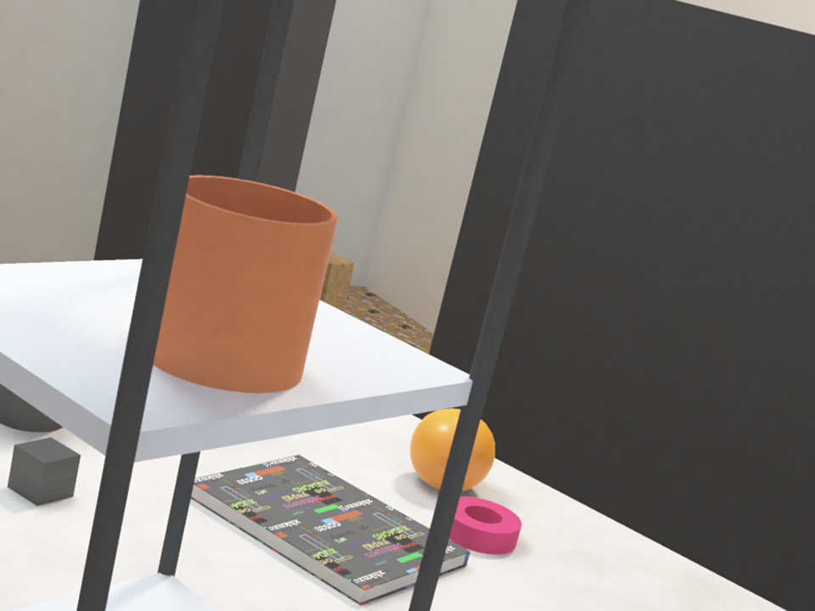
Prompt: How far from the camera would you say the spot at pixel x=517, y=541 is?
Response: about 113.0 cm

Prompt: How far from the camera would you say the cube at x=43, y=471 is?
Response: about 98.7 cm

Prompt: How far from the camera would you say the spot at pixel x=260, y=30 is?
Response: about 276.7 cm

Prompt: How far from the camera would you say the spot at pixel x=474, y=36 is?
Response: about 475.7 cm

